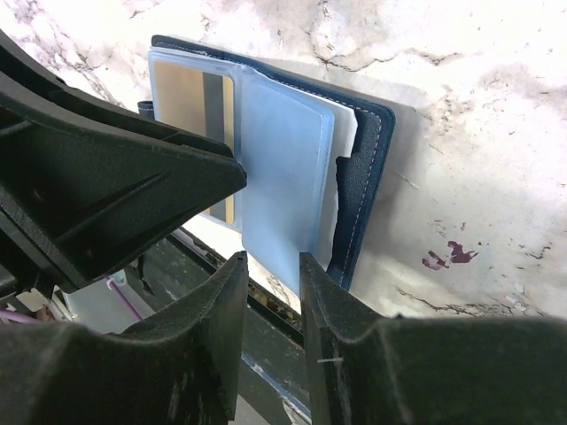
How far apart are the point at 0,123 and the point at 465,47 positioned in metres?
0.145

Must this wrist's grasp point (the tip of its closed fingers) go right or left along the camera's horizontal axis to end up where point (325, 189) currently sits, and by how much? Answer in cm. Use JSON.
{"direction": "right", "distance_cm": 2.2}

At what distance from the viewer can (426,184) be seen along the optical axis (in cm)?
13.1

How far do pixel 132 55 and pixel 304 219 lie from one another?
172 millimetres

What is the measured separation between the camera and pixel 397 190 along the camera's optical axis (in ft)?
0.460

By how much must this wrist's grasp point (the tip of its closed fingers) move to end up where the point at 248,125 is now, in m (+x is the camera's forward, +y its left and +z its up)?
(0.011, 0.012, 0.061)

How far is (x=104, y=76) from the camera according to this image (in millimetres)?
264

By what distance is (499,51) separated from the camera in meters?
0.101

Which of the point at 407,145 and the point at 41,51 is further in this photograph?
the point at 41,51

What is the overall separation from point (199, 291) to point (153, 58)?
0.143 meters

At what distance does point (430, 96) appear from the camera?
0.389ft

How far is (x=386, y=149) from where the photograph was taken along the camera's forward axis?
128mm

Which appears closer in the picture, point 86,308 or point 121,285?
point 121,285

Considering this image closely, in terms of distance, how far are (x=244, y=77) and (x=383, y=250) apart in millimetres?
99

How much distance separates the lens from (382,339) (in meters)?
0.032

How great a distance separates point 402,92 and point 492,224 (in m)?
0.056

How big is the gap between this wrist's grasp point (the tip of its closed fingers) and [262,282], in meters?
0.087

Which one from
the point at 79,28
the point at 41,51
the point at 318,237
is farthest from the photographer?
the point at 41,51

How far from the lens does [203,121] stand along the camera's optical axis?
0.597 ft

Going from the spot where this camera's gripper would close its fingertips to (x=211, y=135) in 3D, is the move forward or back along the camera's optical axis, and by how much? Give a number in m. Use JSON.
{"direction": "forward", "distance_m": 0.034}

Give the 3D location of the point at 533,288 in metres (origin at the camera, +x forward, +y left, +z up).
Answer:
(0.120, -0.087, -0.026)

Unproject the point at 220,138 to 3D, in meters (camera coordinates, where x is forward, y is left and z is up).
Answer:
(0.180, 0.034, 0.040)

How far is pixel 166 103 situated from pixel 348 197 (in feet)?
0.393

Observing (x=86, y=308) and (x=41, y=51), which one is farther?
(x=86, y=308)

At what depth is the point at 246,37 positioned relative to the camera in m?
0.160

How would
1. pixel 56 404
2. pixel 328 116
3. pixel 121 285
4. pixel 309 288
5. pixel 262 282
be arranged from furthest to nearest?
pixel 121 285, pixel 262 282, pixel 328 116, pixel 309 288, pixel 56 404

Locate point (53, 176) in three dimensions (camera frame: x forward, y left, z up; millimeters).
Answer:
(123, 83, 14)
